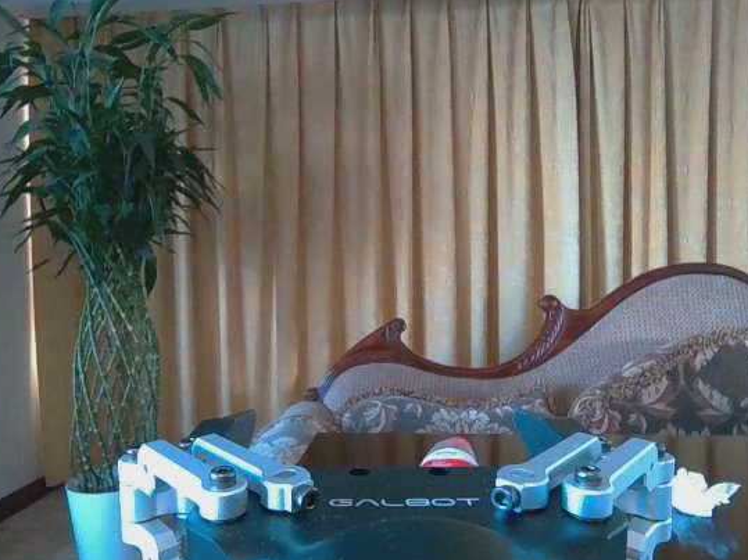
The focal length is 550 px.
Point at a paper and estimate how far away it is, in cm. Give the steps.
Location: (695, 496)
Edge pixels: (697, 517), (707, 483)
Size in pixels = √((707 - 697)² + (517 - 483)²) = 35 px
True size ≈ 3.8 cm
Distance = focal length × true size / size in pixels = 550 × 3.8 / 35 = 59.7 cm
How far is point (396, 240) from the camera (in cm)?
257.6
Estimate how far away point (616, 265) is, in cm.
250.8
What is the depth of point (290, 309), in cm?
263.6
